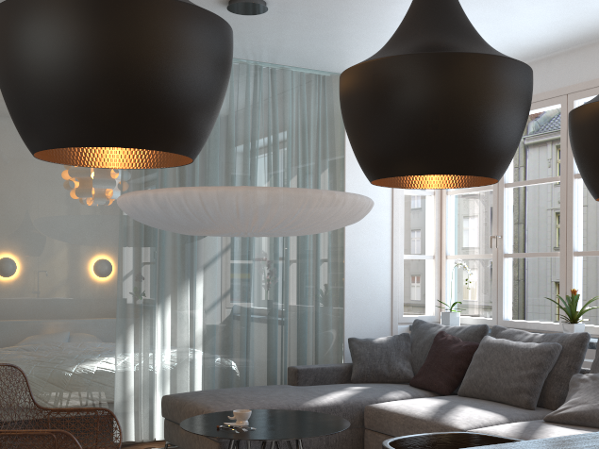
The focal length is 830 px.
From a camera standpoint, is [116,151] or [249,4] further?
[249,4]

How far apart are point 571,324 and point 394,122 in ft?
13.6

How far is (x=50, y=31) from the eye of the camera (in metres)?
1.29

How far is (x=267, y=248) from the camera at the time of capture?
620cm

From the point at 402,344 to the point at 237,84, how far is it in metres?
2.25

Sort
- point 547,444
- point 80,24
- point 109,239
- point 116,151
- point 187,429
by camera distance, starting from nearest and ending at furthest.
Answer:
1. point 80,24
2. point 116,151
3. point 547,444
4. point 187,429
5. point 109,239

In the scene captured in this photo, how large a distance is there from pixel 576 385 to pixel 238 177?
281cm

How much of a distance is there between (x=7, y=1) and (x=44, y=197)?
14.1 ft

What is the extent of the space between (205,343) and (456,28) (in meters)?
4.49

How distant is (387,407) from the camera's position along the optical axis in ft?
16.4

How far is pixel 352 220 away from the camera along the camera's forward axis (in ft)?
15.3

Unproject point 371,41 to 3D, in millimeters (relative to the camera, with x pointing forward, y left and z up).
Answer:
(5717, -484, 1226)

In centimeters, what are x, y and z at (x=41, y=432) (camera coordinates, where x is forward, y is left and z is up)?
(402, 126, -102)

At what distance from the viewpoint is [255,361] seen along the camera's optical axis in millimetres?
6099

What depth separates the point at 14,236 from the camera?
17.5 ft

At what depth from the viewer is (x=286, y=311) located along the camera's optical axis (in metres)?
6.25

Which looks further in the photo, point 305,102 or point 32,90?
point 305,102

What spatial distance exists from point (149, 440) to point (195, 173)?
1900 mm

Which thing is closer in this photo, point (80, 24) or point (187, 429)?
point (80, 24)

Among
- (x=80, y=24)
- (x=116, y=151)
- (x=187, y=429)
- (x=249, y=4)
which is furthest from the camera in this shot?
(x=249, y=4)

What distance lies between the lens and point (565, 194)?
5.79m

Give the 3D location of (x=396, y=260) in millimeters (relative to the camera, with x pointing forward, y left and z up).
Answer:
(6737, -786, -296)

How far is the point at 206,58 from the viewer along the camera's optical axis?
4.52 ft
